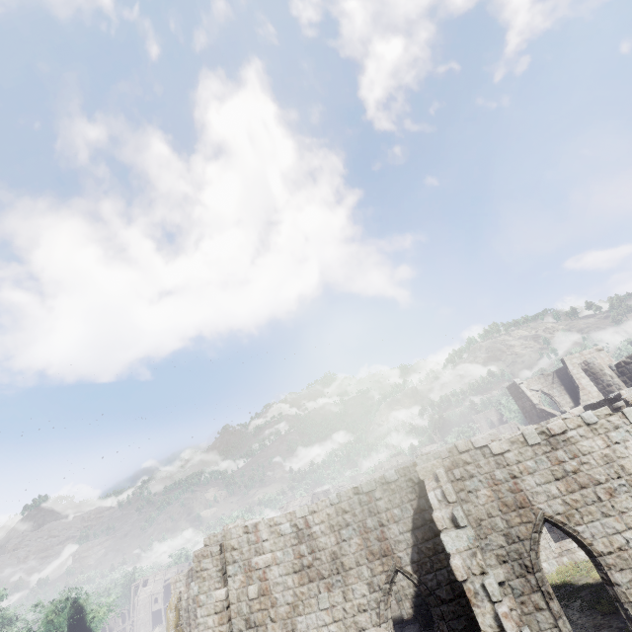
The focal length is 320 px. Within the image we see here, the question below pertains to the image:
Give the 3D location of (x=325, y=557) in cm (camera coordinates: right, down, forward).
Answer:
(36, 917, 1200)

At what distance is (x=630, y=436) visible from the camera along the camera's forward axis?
411 inches

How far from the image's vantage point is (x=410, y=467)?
40.3ft

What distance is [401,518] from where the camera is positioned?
1165cm

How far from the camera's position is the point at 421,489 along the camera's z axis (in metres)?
11.8

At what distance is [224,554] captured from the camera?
1307cm

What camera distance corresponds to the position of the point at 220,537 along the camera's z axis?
13406 millimetres

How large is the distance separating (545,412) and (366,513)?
24010 mm

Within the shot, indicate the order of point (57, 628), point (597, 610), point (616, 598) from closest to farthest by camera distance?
1. point (616, 598)
2. point (597, 610)
3. point (57, 628)

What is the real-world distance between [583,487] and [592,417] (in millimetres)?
2330

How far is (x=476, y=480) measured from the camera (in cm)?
1135

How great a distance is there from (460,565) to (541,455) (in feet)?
21.0

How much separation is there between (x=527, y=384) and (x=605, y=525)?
2495 cm

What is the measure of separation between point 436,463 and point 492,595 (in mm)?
3089

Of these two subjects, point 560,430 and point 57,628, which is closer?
point 560,430

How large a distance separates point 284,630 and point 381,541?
15.5ft

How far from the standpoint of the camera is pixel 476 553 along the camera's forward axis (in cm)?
696

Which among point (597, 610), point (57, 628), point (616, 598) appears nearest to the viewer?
point (616, 598)

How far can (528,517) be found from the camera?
34.3 feet

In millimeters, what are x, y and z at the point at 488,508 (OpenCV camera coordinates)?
(5947, 6629, 10906)

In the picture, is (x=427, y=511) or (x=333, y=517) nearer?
(x=427, y=511)

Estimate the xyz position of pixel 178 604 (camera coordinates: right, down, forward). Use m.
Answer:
(-9.25, 19.40, 21.22)
